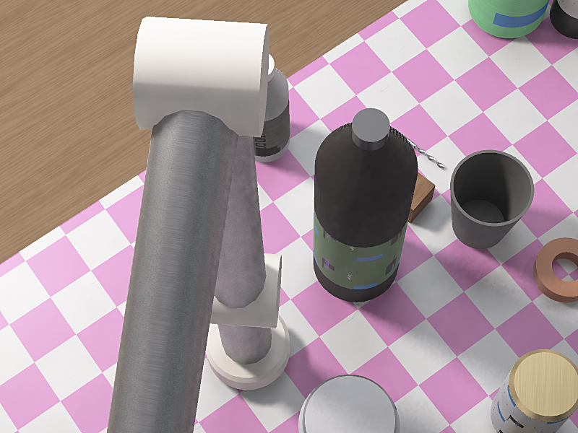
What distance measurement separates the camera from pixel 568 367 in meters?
1.062

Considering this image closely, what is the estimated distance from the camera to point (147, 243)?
0.658m

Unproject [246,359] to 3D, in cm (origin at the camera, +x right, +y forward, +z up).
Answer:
(-4.1, 114.1, -13.7)

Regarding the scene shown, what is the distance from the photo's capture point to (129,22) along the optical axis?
7.307 feet

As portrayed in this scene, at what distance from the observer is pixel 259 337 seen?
1.091 m

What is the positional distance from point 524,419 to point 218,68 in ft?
1.817

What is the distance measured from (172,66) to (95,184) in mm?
1483

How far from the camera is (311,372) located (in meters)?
1.188

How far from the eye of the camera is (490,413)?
1163 millimetres

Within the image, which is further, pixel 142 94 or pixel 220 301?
pixel 220 301

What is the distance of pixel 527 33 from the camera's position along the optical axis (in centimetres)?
132.5

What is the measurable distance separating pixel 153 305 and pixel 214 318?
0.355m

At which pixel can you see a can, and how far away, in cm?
(536, 394), 105.3 cm

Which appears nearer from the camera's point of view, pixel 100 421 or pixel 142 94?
pixel 142 94

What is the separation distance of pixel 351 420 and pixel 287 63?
125.1cm

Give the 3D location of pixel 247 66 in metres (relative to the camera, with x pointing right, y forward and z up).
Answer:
(-0.022, 0.642, 0.080)

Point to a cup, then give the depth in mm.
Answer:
(488, 197), 1245 mm

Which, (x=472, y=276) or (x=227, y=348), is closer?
(x=227, y=348)

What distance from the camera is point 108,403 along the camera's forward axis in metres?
1.179
